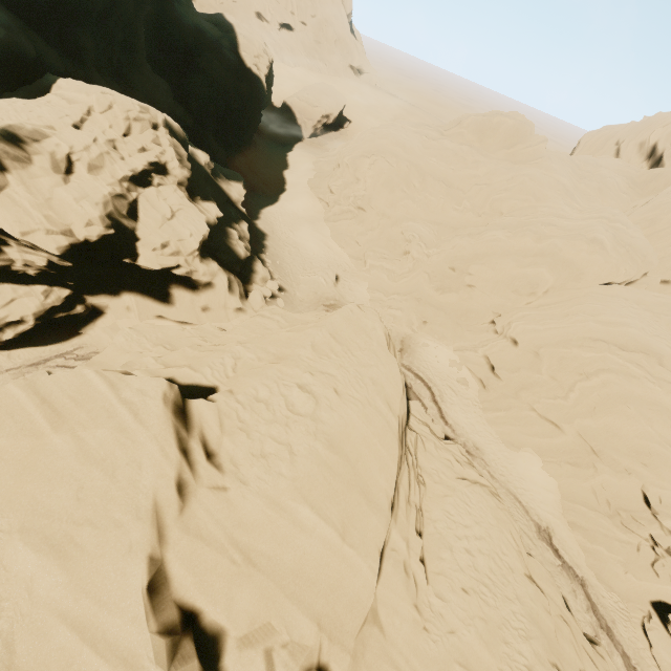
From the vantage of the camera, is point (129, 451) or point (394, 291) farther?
point (394, 291)

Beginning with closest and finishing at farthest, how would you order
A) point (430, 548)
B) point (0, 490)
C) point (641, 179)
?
point (0, 490) < point (430, 548) < point (641, 179)

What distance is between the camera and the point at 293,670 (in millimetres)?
6508

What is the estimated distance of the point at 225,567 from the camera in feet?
22.1

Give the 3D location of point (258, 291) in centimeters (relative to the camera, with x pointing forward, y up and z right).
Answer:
(2541, 329, -584)

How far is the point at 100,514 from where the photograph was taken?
19.5 ft

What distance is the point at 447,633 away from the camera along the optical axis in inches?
385

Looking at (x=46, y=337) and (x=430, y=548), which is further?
(x=46, y=337)

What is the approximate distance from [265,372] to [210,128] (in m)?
39.4

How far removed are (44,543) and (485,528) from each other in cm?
1340

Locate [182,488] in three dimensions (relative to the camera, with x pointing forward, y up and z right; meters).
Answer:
(6.77, -3.08, -3.08)

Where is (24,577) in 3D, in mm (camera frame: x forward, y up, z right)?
(5473, -3942, -5071)

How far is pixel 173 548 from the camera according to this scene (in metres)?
6.20

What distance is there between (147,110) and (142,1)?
18846 millimetres

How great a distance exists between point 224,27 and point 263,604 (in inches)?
2121

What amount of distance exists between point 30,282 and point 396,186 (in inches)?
1158

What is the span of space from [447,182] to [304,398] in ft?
102

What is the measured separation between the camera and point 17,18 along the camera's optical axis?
20.8 metres

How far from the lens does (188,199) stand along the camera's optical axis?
2225cm

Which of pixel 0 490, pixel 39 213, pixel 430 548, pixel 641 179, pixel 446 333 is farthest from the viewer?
pixel 641 179

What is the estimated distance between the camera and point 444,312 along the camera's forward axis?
98.5 feet

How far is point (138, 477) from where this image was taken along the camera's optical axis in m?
6.33

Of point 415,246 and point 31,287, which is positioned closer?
point 31,287
